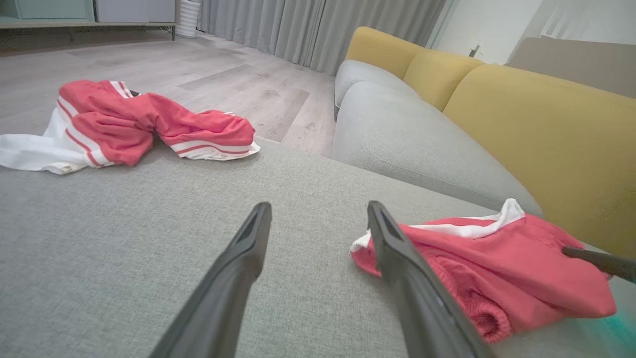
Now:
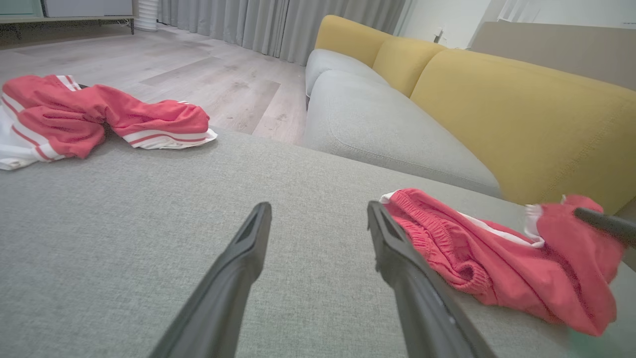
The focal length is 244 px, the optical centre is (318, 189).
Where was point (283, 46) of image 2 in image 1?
[314, 56]
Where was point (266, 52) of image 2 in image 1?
[297, 62]
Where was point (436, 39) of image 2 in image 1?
[472, 53]
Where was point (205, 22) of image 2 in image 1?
[241, 30]
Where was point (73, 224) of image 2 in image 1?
[121, 237]
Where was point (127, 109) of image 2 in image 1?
[177, 119]
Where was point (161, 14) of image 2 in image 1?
[201, 22]
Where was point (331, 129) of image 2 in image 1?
[365, 142]
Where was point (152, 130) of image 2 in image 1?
[199, 141]
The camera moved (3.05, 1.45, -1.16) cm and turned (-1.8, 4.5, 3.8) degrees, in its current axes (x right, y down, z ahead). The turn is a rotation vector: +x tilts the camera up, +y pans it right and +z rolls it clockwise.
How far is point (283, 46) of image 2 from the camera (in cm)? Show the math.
In image 1: (314, 56)
Lens distortion: small
Corrected for the turn = (314, 56) rotated by (1.8, -4.5, -3.8) degrees = (285, 46)
Disparity in x = 285 - 283 = 2 px, too small to triangulate
Depth: about 325.0 cm
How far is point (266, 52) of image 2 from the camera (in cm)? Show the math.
In image 1: (297, 62)
Lens distortion: small
Corrected for the turn = (297, 62) rotated by (1.8, -4.5, -3.8) degrees = (268, 53)
Disparity in x = 268 - 266 = 2 px, too small to triangulate
Depth: about 326.6 cm
